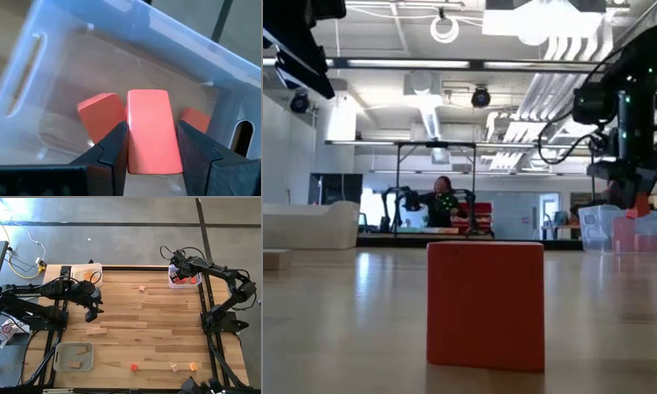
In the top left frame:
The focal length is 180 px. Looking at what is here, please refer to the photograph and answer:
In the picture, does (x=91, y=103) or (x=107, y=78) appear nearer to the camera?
(x=91, y=103)

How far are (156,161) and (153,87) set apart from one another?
0.128 m

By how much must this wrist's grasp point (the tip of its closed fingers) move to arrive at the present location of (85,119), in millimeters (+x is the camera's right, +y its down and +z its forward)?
(-44, -4, 12)

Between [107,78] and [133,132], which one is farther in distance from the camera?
[107,78]

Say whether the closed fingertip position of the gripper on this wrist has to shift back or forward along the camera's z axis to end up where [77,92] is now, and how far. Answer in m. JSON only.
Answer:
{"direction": "forward", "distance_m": 0.074}

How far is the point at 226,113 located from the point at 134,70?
0.415 ft

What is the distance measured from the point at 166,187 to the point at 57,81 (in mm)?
176

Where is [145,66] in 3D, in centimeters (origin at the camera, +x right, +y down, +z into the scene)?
(1.7, -3.7, 20.4)

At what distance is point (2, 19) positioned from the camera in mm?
163

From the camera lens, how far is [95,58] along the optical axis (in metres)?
0.188

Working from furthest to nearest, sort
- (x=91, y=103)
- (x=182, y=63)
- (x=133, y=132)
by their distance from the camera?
(x=182, y=63)
(x=91, y=103)
(x=133, y=132)

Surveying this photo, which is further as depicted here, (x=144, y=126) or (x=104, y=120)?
(x=104, y=120)

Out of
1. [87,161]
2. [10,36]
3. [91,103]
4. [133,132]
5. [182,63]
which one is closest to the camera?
[87,161]

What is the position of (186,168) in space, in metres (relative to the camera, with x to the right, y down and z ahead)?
(0.027, 0.033, 0.082)

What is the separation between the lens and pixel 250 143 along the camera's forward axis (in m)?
0.162

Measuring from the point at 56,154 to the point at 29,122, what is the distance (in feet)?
0.133

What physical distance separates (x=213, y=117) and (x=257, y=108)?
0.063 meters

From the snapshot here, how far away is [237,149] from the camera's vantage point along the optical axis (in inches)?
6.87

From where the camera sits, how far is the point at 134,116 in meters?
0.105

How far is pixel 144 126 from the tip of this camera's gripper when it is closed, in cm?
1.0

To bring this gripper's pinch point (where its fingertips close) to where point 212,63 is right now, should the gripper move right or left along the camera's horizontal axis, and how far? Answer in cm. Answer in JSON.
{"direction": "right", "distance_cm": 6.9}

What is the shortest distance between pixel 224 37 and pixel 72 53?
140.2 centimetres

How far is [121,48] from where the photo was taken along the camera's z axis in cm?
19.5

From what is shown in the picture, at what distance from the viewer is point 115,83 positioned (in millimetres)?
194

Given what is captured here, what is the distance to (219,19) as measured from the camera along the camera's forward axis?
4.180 feet

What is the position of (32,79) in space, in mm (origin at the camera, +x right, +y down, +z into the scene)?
(-94, -18, 171)

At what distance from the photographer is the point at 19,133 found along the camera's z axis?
16.8cm
